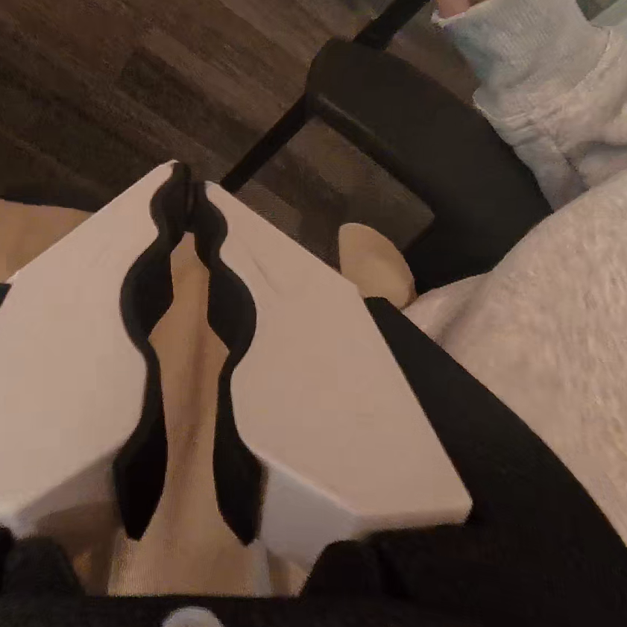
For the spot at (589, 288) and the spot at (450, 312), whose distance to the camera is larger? spot at (450, 312)
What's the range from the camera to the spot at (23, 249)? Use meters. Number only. 0.290
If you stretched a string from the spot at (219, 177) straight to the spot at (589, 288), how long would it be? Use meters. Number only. 1.072
